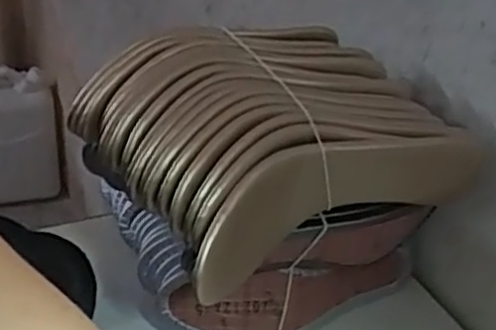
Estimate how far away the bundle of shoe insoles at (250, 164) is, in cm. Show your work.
Edges: (69, 112), (480, 156)
Real size ≈ 29.7 cm
Size in the image = sqrt((480 - 69)^2 + (156 - 112)^2) = 413 px
Focal length ≈ 700 px
Distance from the camera = focal length * real size / size in the image = 700 * 29.7 / 413 = 50.3 cm
